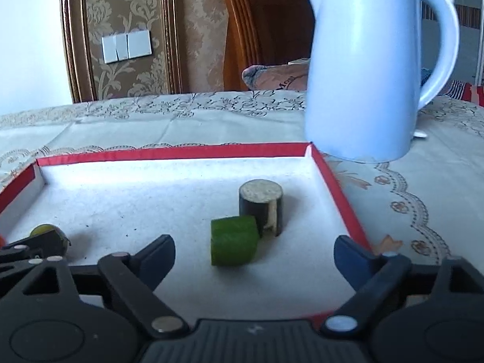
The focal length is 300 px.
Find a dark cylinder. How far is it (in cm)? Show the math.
Position in the image: (262, 208)
Edge pixels: (260, 179), (260, 237)
Span in pixels = 237 - 179 = 58 px
True span ≈ 4.5 cm
Distance = focal length * true span / span in pixels = 300 * 4.5 / 58 = 23.3 cm
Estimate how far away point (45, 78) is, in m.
0.777
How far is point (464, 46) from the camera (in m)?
2.539
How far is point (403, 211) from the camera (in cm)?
25.2
